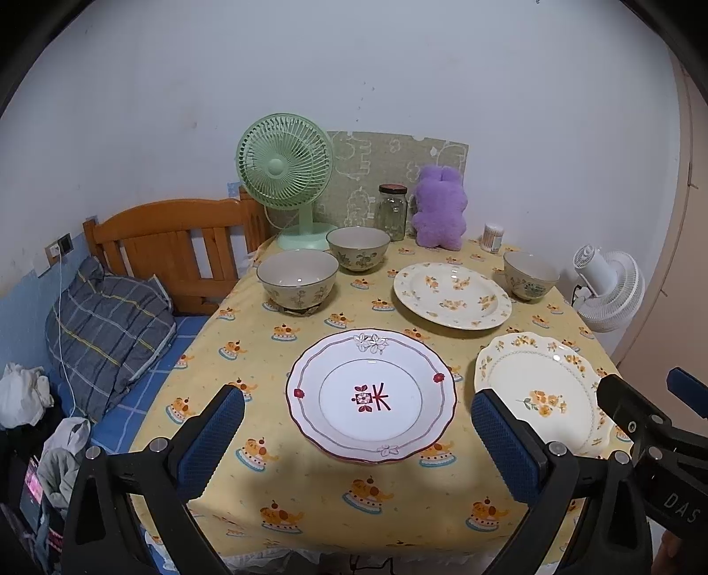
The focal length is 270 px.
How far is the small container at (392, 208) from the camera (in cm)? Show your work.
True span ≈ 7.5 cm
Edge pixels: (376, 210), (406, 213)
Span in the image = √((406 − 376)² + (213 − 210)²) = 30 px
Depth = focal length × true span / span in the image = 270 × 7.5 / 30 = 67.5 cm
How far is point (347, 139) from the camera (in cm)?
61.8
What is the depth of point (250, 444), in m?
0.24
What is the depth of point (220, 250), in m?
0.79
